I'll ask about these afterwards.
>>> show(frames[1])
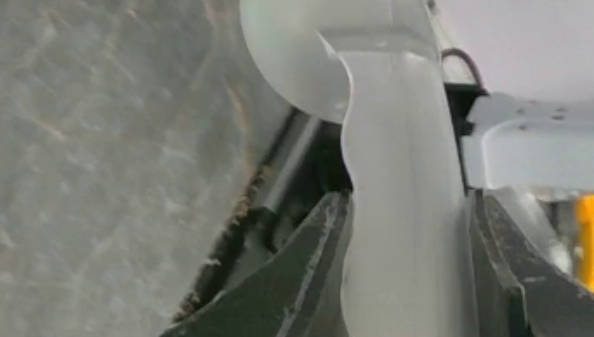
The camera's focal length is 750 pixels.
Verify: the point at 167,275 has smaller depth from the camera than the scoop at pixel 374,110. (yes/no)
no

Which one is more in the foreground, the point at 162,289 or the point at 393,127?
the point at 393,127

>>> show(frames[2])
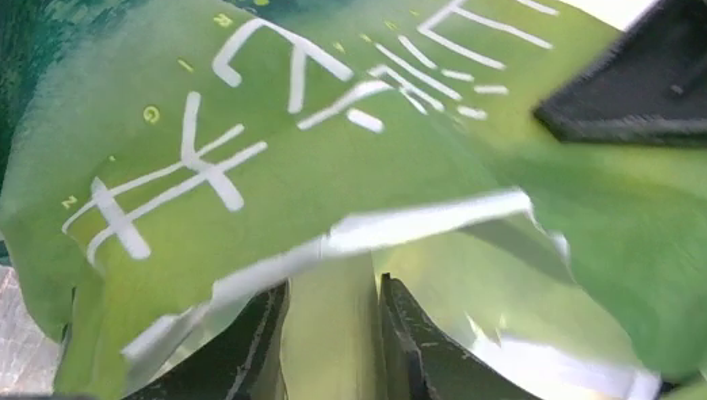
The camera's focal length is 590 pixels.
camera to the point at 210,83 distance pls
12.8 cm

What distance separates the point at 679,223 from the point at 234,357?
12.4 cm

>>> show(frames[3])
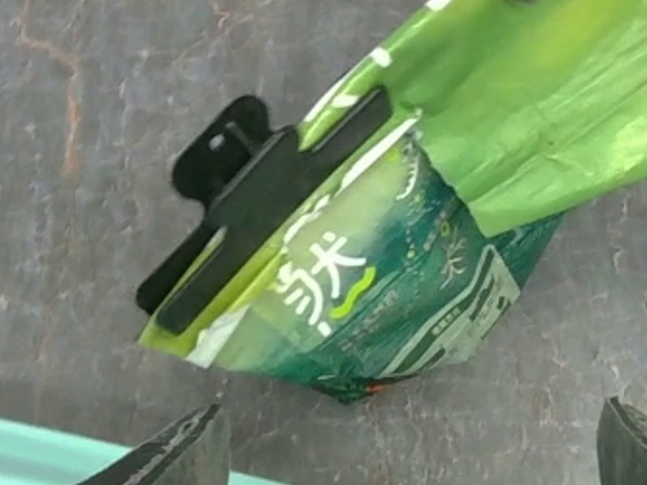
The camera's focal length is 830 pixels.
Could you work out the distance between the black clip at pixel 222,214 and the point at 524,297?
22.3 cm

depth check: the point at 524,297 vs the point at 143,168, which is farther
the point at 143,168

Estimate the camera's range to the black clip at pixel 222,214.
24.6 cm

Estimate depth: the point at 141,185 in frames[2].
11.9 cm

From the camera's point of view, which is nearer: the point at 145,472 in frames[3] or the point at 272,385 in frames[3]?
the point at 145,472 in frames[3]

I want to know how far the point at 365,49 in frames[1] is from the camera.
15.7 cm

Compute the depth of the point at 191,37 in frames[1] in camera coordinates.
56.1 cm

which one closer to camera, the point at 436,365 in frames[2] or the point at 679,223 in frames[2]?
the point at 436,365 in frames[2]

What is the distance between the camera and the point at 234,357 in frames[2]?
8.9 cm

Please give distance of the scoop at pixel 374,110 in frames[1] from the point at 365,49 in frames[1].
1.6 cm

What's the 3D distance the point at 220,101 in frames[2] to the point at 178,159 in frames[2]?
1.6 cm

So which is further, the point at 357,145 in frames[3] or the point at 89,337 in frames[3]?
the point at 89,337 in frames[3]

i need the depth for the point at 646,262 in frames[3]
42.1 cm

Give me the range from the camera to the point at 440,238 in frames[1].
13.2 cm

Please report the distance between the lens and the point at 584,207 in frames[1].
102.8 cm

